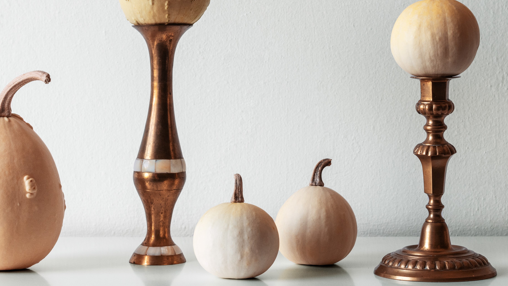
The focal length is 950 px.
Query: Tell me how long the tall copper candlestick at <160, 152> is, end to end. Answer in a sentence.
Result: At full length, the tall copper candlestick at <160, 152> measures close to 24.9 cm.
Query: how far apart the tall copper candlestick at <160, 152> and the tan gourd at <1, 191>
Answer in a sentence.
Result: As the crow flies, the tall copper candlestick at <160, 152> to the tan gourd at <1, 191> is 16.6 cm.
